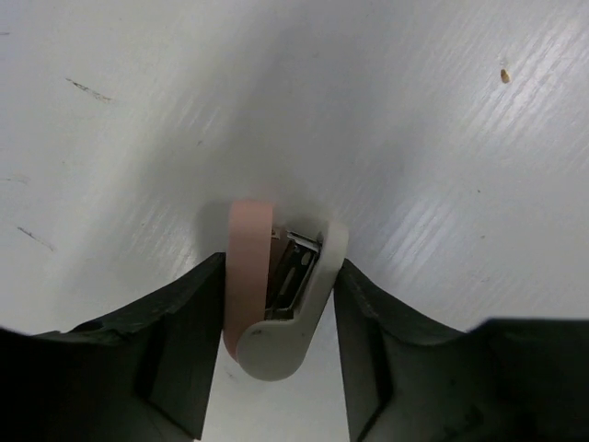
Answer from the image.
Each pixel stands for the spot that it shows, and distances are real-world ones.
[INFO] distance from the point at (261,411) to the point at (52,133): 15.1 cm
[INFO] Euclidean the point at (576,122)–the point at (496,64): 4.2 cm
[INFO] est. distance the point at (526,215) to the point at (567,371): 14.6 cm
